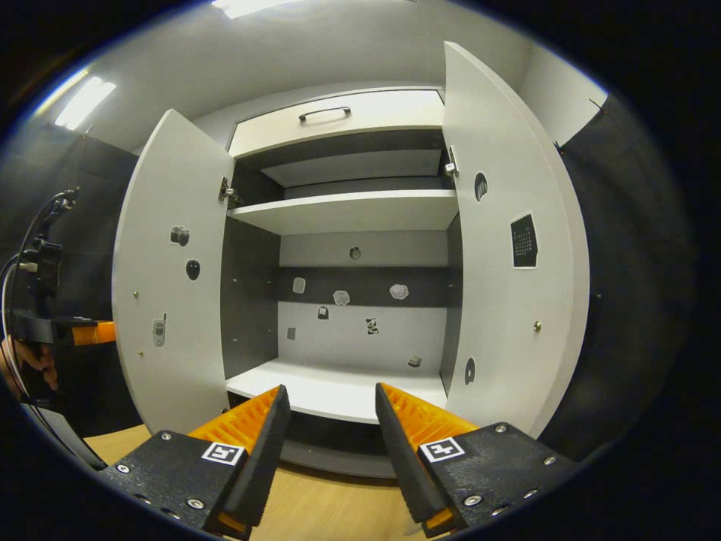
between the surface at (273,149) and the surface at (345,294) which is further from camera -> The surface at (345,294)
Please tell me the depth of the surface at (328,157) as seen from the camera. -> ~51.7 centimeters
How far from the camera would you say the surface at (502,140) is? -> ~15.3 centimeters
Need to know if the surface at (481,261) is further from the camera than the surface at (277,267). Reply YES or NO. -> NO
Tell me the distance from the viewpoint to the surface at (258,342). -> ~62.7 centimeters
